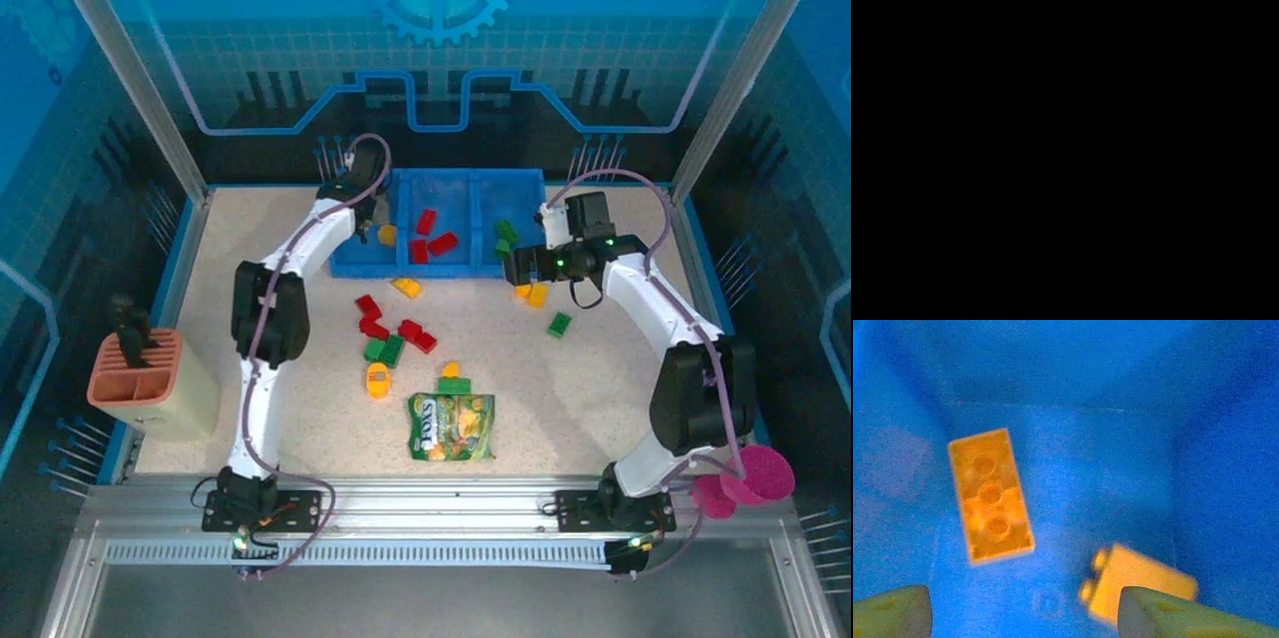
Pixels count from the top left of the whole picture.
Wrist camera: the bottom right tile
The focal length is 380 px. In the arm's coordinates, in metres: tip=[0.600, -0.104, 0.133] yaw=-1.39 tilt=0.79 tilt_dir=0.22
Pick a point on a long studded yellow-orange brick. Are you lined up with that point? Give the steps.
Long studded yellow-orange brick: pixel (990, 495)
Spot straight below the gripper: (1032, 599)
Error right in the image: about -0.019 m
Error up in the image: about 0.049 m
Image right, in the arm's axes = (cos(yaw), sin(yaw)) = (cos(-1.39), sin(-1.39)) = (0.180, -0.984)
Image up, in the arm's axes = (-sin(yaw), cos(yaw)) = (0.984, 0.180)
Move = error right * image right + error up * image up = -0.019 * (0.180, -0.984) + 0.049 * (0.984, 0.180) = (0.045, 0.028) m
New position = tip + move = (0.600, -0.104) + (0.045, 0.028) = (0.645, -0.076) m
Length of the move = sqrt(0.045^2 + 0.028^2) = 0.053 m
Lined up (within 0.02 m)? 0.053 >= 0.02, so no
